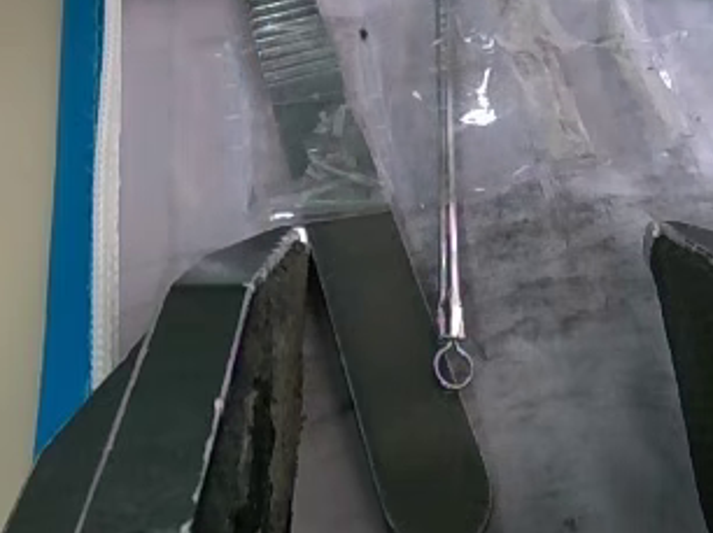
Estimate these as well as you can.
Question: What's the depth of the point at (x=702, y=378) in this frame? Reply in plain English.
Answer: Close to 8.3 cm.

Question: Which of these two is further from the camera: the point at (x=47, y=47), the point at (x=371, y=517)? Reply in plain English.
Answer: I'd go with the point at (x=47, y=47).

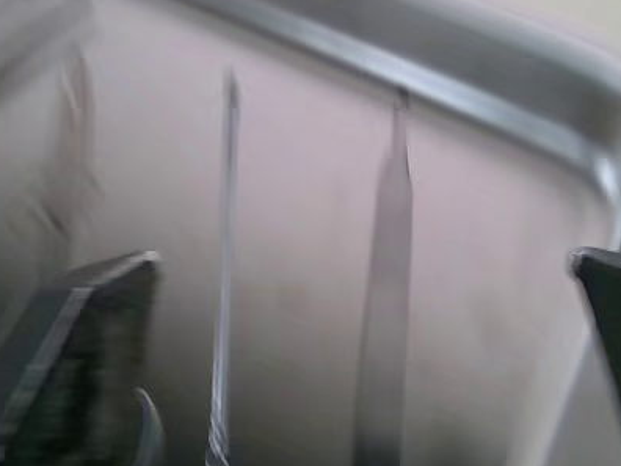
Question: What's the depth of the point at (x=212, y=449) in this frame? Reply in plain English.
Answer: Close to 11.6 cm.

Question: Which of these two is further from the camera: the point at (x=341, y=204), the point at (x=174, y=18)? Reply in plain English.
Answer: I'd go with the point at (x=174, y=18).

